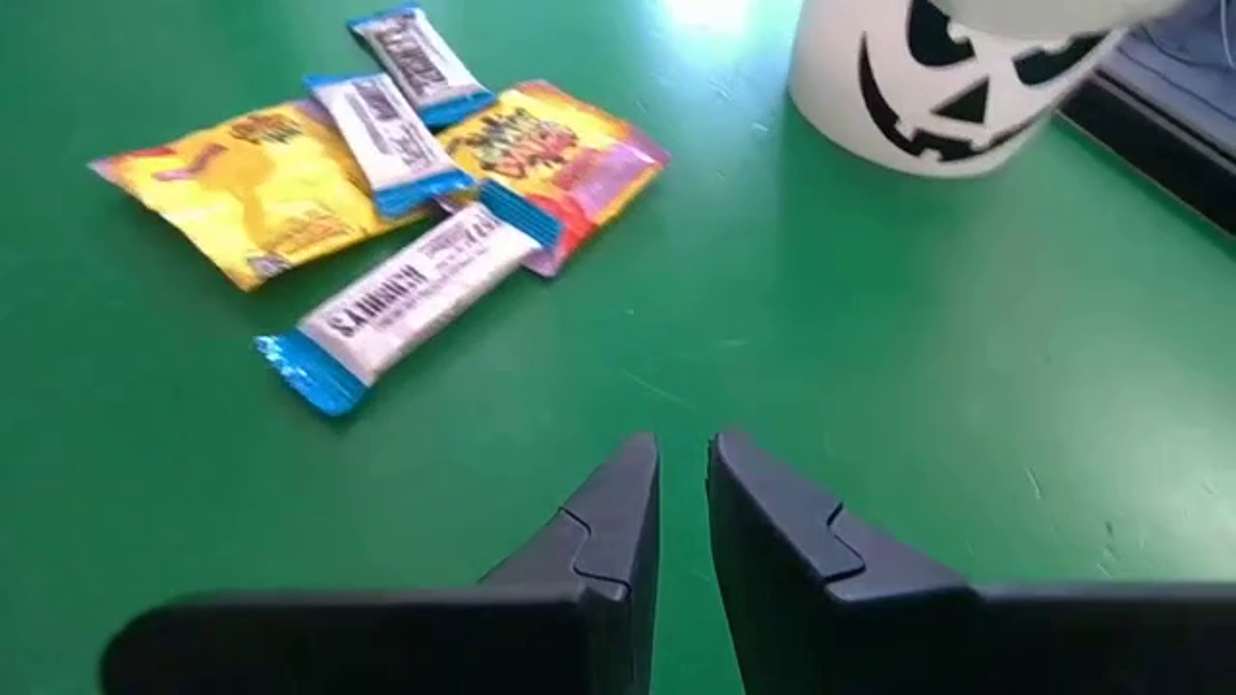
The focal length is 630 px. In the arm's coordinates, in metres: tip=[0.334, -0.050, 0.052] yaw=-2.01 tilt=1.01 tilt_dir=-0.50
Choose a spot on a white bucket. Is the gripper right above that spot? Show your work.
White bucket: pixel (945, 87)
Where the gripper would land: (653, 569)
Error right in the picture ≈ 0.107 m
Error up in the picture ≈ 0.168 m
Picture right, in the arm's axes = (cos(yaw), sin(yaw)) = (cos(-2.01), sin(-2.01)) = (-0.425, -0.905)
Picture up, in the arm's axes = (-sin(yaw), cos(yaw)) = (0.905, -0.425)
Move = error right × picture right + error up × picture up = 0.107 × (-0.425, -0.905) + 0.168 × (0.905, -0.425) = (0.107, -0.168) m
New position = tip + move = (0.334, -0.050) + (0.107, -0.168) = (0.441, -0.218) m
Length of the move = √(0.107² + (-0.168)²) = 0.199 m
Lined up (within 0.02 m)? 0.199 ≥ 0.02, so no
